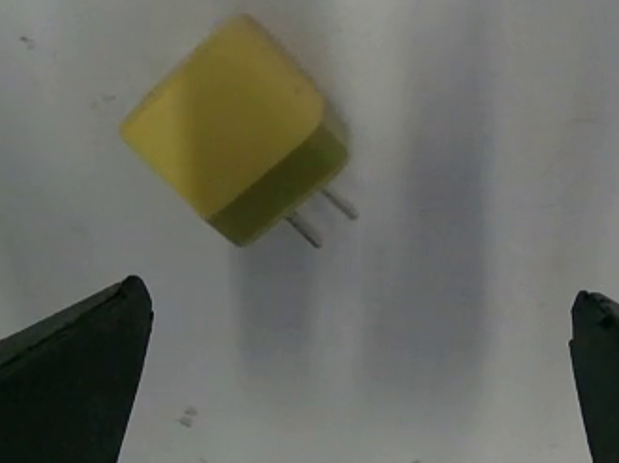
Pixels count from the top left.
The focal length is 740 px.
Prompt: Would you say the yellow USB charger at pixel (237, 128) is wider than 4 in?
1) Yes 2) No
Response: 2)

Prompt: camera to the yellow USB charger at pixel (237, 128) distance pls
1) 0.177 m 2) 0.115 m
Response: 1)

